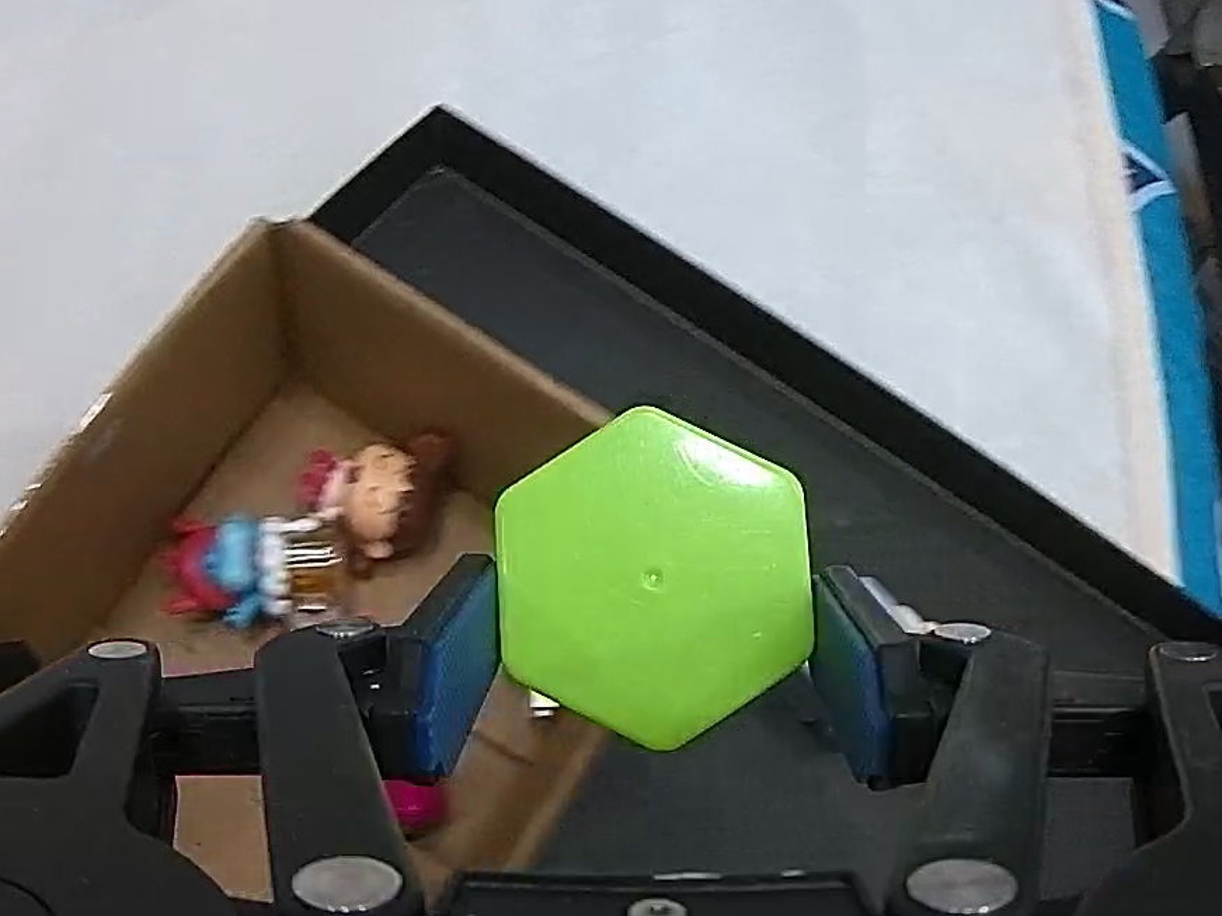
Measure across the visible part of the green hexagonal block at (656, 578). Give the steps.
Real span ≈ 4.1 cm
Edges: (497, 588), (811, 569)
Span in pixels = √((811 - 497)² + (588 - 569)²) = 315 px
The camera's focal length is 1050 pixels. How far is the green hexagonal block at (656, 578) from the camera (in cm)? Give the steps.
Distance = focal length × real span / span in pixels = 1050 × 4.1 / 315 = 13.7 cm
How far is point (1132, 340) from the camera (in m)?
0.46
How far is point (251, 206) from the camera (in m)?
0.41
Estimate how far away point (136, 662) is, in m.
0.08
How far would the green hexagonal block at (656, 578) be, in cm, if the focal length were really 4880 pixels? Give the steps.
Distance = focal length × real span / span in pixels = 4880 × 4.1 / 315 = 63.5 cm
